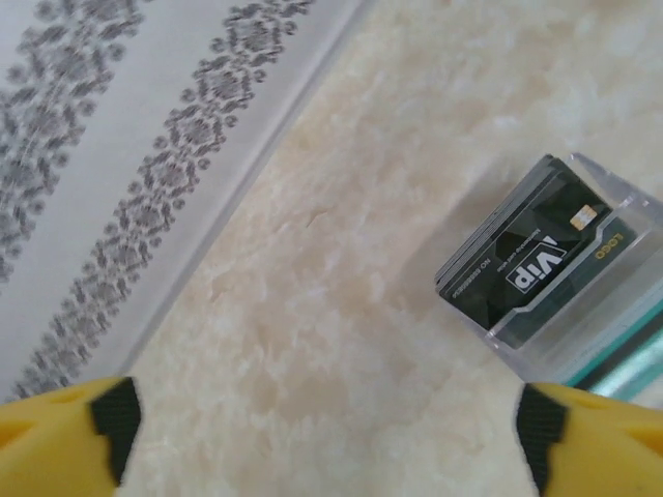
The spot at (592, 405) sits 0.08m from the camera.
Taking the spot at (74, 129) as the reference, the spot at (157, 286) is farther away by 0.15m.
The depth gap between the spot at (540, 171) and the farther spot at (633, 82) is 0.05m.
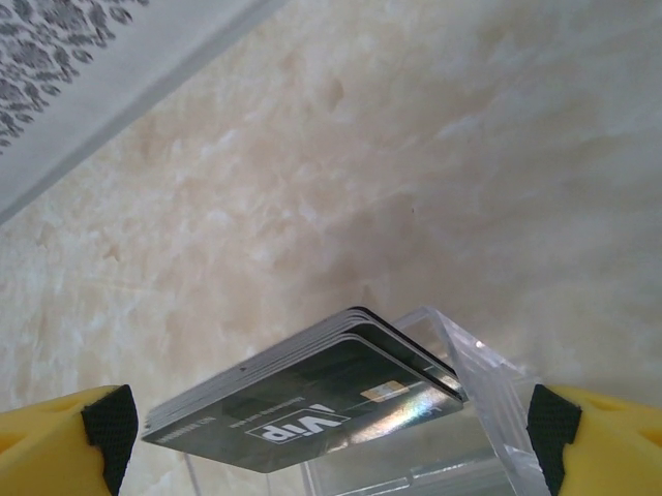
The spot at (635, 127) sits 0.13m from the camera.
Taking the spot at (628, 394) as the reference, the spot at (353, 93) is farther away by 0.09m.
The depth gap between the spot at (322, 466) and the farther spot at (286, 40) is 0.07m.
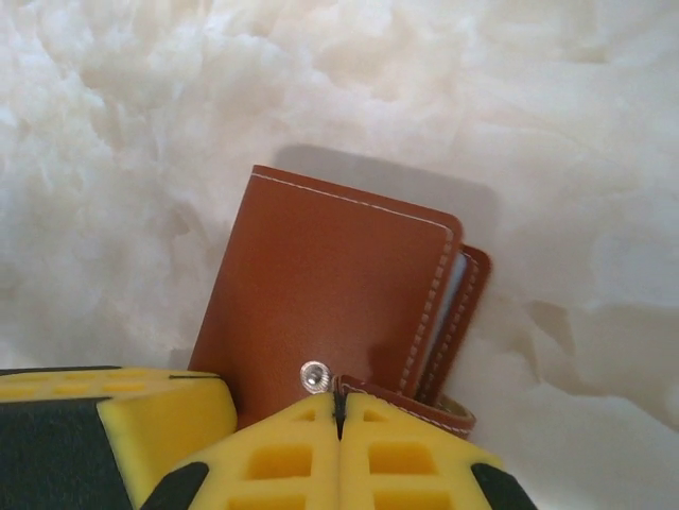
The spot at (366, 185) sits 0.13m from the camera.
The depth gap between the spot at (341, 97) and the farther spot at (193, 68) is 0.03m.
